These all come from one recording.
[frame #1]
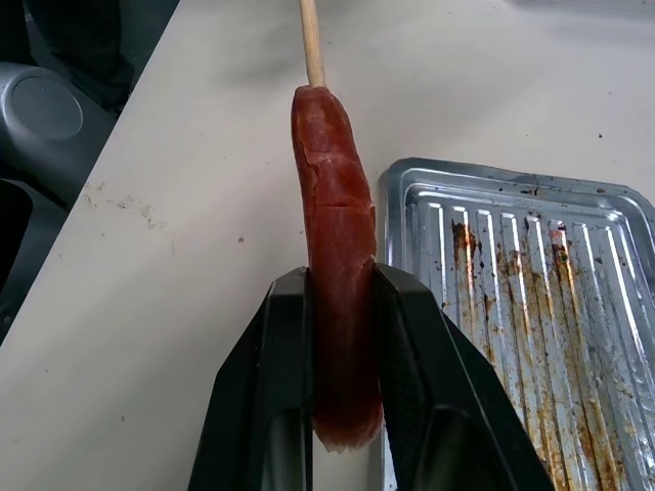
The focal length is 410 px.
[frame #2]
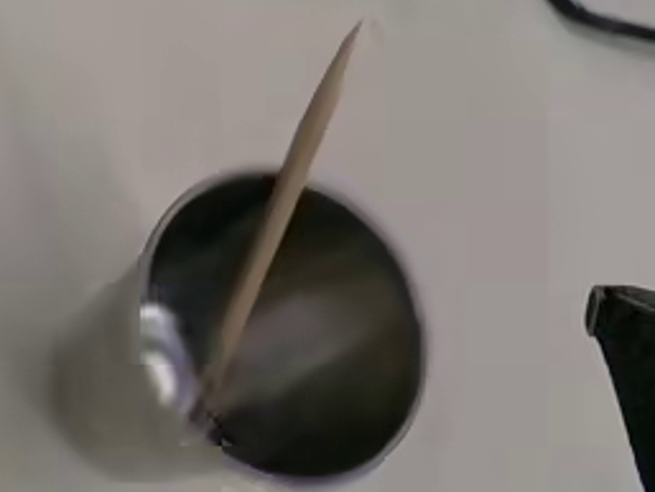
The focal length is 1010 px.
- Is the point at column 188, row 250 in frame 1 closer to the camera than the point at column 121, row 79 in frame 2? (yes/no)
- yes
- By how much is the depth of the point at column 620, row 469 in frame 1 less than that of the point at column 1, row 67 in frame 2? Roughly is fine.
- 12 centimeters
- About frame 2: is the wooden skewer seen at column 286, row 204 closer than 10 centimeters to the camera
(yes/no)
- no
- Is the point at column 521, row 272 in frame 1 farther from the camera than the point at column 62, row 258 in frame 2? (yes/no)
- no
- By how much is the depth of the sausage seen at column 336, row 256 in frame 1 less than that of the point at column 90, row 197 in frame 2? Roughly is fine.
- 19 centimeters
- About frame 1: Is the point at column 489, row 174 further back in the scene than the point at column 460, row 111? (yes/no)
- no
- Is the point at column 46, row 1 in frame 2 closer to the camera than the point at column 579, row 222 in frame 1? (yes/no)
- no
